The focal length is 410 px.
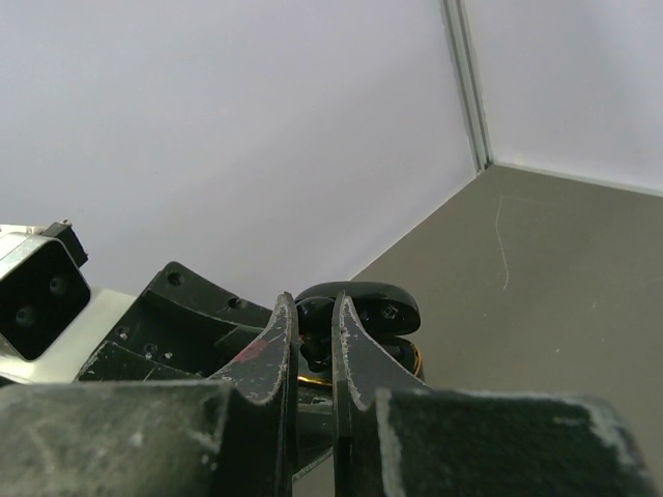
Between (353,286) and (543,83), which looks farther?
(543,83)

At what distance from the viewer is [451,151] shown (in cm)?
84.5

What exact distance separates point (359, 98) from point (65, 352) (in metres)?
0.621

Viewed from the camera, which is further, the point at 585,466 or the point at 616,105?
the point at 616,105

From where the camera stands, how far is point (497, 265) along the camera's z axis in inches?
24.98

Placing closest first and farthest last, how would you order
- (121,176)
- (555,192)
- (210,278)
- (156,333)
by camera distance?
(156,333) → (121,176) → (210,278) → (555,192)

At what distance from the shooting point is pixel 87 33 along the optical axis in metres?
0.473

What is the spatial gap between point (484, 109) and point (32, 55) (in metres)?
0.748

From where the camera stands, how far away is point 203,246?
0.631m

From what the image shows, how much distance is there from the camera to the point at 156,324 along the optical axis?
0.194 m

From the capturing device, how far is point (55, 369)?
0.171 meters

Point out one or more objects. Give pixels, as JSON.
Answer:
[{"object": "small glossy black earbud", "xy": [316, 347]}]

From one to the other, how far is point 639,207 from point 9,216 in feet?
2.863

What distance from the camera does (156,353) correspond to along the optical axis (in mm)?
189

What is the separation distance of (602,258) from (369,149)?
1.330 ft

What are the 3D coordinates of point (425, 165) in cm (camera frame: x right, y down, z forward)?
(18.9, -17.5, 81.8)

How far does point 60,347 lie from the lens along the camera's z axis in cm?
17.5

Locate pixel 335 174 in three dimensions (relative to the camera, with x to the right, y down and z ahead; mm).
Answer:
(7, -136, 714)
